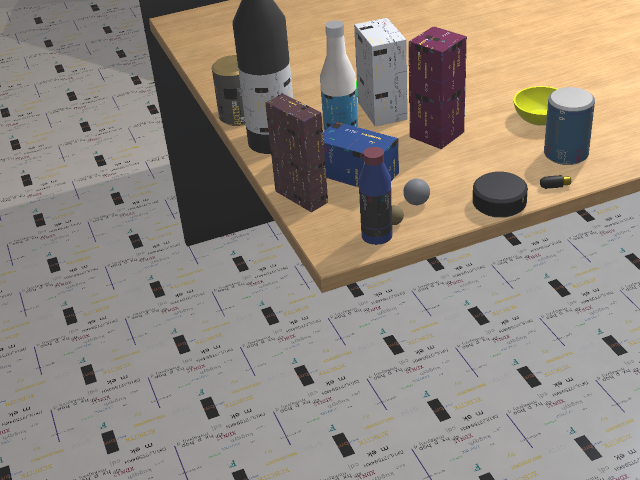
Question: Distance from the spot at 224,433 to the box at 350,150? No need to be exact. Reply in plain English.
Answer: A straight line from the box at 350,150 to the spot at 224,433 would be 0.8 m long.

Question: Okay, how far behind the box at 350,150 does the spot at 224,433 sit? No need to be exact. Reply in plain English.
Answer: In this image, the spot at 224,433 is behind the box at 350,150 by roughly 0.5 m.

Question: Now find how far the spot at 116,139 is from the plug at 555,181. No need to be exact. Reply in plain English.
Answer: Measured point to point, the plug at 555,181 and the spot at 116,139 are 1.8 m apart.

Question: Does the camera see the can at 500,194 at a greater distance than the spot at 100,477?
Answer: no

Question: Which is further off, the bottle at 338,80 or the spot at 122,421? Reply in plain English.
Answer: Given the bottle at 338,80 and the spot at 122,421, the farther one from the lens is the spot at 122,421.

Question: What's the camera depth reading for the spot at 566,343? No need to be exact. Reply in plain English.
Answer: In camera coordinates, the spot at 566,343 has a depth of 2.2 m.

Question: The plug at 555,181 and the spot at 405,28: which one is nearer to the camera? Reply in plain English.
Answer: Comparing how far the plug at 555,181 and the spot at 405,28 are from the camera, the nearer is the plug at 555,181.

